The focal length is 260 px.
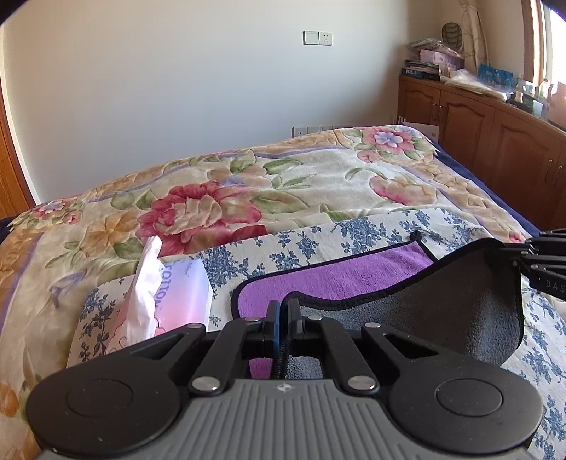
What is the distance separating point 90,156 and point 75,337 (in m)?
1.384

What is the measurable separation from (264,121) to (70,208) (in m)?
1.123

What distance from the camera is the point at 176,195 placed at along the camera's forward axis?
56.6 centimetres

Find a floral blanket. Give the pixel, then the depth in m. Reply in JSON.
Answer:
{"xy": [248, 191], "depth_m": 0.563}

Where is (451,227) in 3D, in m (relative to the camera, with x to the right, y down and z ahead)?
(0.286, -0.031, 0.389)

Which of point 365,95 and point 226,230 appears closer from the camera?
point 226,230

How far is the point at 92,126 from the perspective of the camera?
105.7cm

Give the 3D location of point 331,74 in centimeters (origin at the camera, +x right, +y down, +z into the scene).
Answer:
(26.6, -99.3, 128.4)

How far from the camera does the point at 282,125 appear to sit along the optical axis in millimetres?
1416

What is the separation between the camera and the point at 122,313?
0.738 feet

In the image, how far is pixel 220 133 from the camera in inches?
52.95

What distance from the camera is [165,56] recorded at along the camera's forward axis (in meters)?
0.984

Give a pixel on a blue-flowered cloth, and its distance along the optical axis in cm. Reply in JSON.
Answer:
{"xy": [354, 230], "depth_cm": 39.8}

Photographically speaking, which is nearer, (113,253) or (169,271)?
(169,271)

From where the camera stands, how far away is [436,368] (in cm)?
6.1

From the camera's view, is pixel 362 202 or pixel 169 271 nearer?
pixel 169 271

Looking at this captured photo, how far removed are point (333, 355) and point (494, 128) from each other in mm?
1356

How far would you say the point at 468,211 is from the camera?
1.563 feet

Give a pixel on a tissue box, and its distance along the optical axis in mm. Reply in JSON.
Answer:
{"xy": [180, 297], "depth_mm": 243}

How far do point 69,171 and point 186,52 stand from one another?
3.168ft
